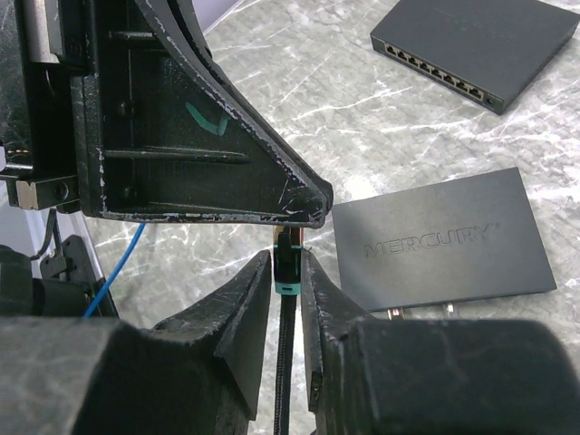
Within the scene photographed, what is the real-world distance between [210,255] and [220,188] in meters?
0.28

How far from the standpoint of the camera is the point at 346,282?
31.0cm

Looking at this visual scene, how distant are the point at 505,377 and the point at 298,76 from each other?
44.0 cm

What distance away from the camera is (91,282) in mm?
440

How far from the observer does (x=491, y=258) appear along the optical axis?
27.4cm

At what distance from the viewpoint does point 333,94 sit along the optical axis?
40.4 cm

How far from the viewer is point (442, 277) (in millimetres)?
283

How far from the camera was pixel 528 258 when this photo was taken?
0.27 m

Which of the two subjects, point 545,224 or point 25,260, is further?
point 25,260

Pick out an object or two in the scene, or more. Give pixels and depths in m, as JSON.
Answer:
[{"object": "flat black box marked MERCURY", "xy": [444, 239], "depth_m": 0.291}, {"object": "plug", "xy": [288, 258], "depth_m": 0.142}]

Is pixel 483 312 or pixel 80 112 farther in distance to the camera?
pixel 483 312

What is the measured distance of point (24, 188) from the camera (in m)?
0.11

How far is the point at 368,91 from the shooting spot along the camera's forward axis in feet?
1.28

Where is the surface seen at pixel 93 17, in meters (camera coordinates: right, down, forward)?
(-0.064, -0.062, 0.111)

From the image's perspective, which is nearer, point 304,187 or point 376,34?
point 304,187

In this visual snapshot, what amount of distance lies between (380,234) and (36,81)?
259mm

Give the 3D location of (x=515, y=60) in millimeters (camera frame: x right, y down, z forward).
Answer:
(196, -139, 316)

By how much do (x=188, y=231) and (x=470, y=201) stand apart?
0.30 meters
